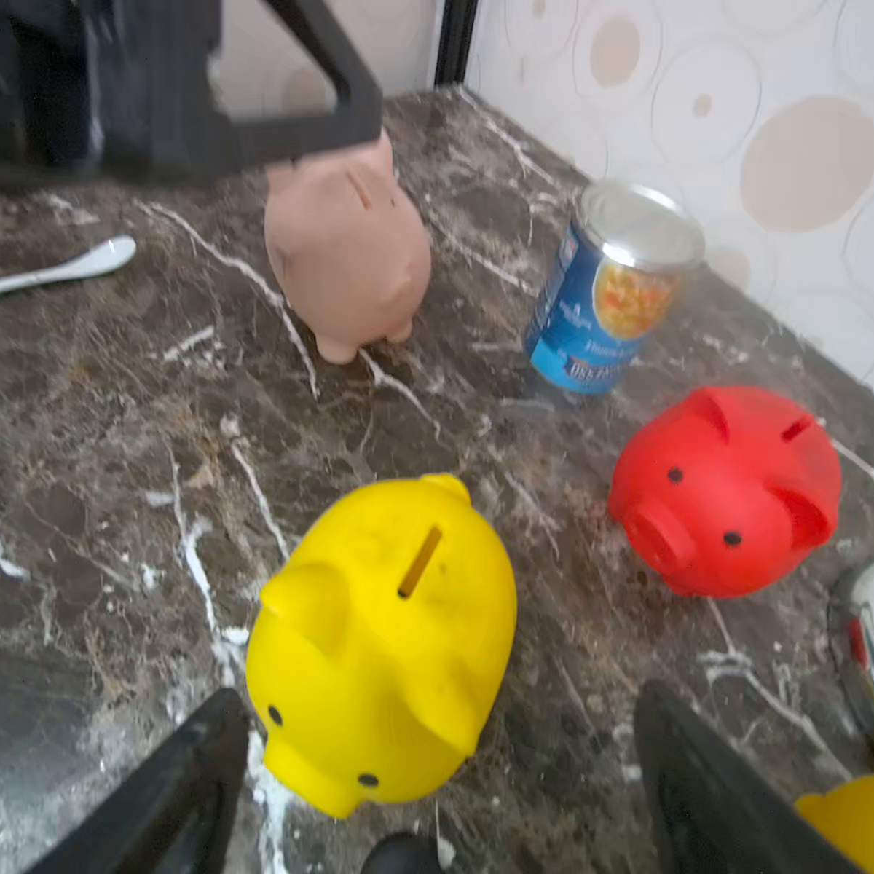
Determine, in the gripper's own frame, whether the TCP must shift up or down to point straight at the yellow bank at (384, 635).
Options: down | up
down
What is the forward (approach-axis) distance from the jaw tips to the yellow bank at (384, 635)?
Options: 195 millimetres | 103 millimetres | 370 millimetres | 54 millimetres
54 millimetres
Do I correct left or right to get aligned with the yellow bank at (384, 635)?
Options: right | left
left
